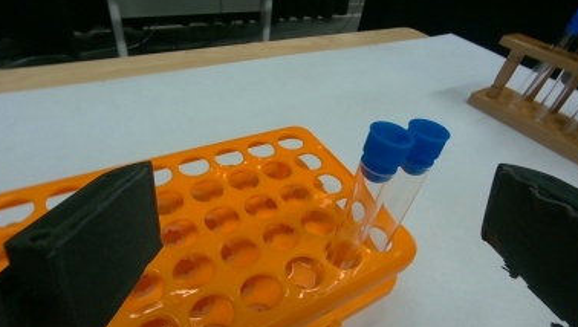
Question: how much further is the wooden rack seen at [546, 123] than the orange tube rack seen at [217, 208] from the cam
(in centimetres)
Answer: 19.3 centimeters

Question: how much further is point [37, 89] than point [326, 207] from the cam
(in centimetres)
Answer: 13.6 centimeters

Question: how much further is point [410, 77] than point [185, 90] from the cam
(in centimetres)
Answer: 9.7 centimeters

